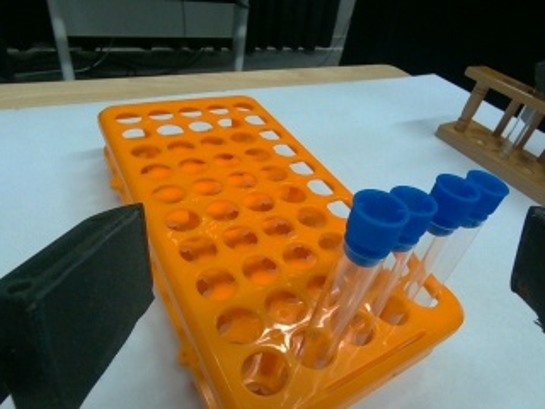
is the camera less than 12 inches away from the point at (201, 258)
yep
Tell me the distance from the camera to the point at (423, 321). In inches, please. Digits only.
6.6
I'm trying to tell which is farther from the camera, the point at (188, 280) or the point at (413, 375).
point at (413, 375)
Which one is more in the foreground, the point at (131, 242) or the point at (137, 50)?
point at (131, 242)
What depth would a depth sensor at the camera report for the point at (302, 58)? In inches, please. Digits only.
94.6
